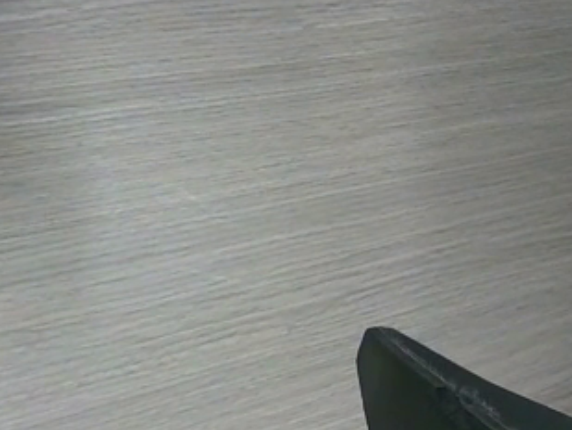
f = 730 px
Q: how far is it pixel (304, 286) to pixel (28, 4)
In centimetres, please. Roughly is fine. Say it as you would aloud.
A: seventeen centimetres
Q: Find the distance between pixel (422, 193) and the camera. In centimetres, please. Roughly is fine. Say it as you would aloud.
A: thirty-seven centimetres
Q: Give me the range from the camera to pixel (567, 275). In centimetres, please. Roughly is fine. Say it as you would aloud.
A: forty-three centimetres
